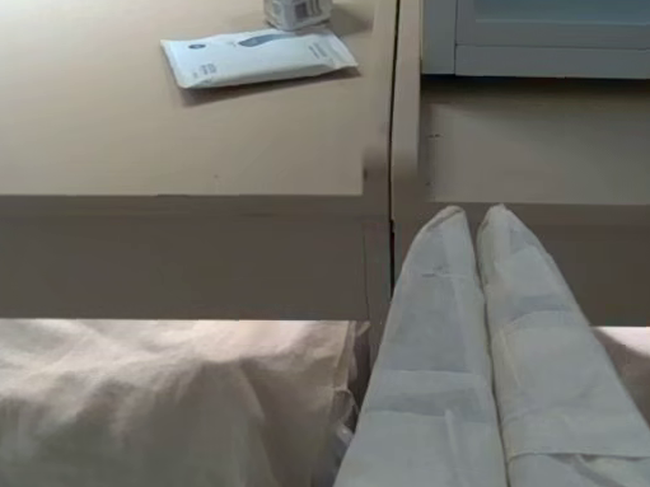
**Question:** The point at (x=163, y=351): more than 20in from the lens or not?
**Answer:** Yes.

**Question:** The point at (x=328, y=446): more than 50in from the lens or not?
**Answer:** No.

**Question:** The point at (x=626, y=294): more than 40in from the lens or not?
**Answer:** No.

